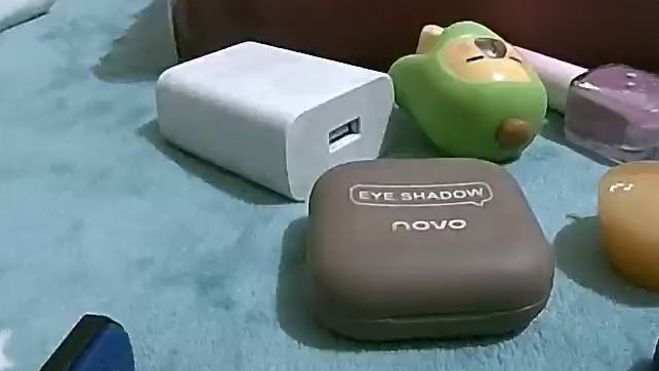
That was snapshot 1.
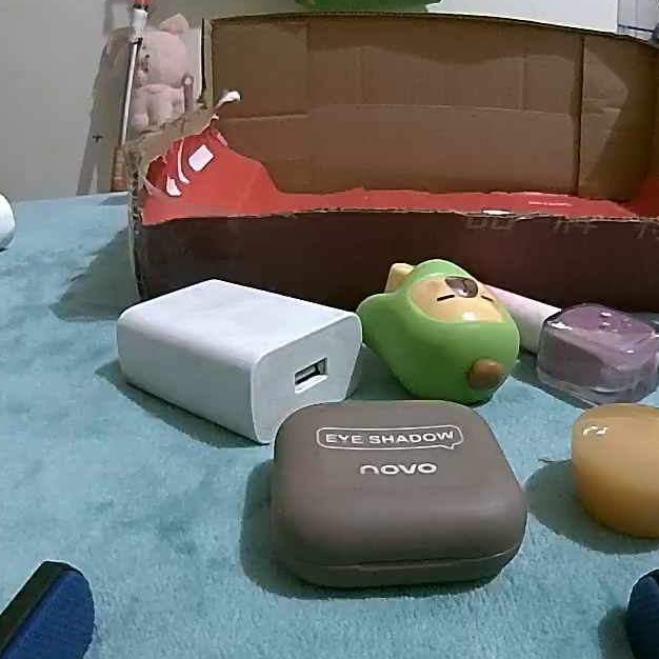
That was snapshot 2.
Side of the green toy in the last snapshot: right.
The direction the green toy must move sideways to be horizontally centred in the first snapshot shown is left.
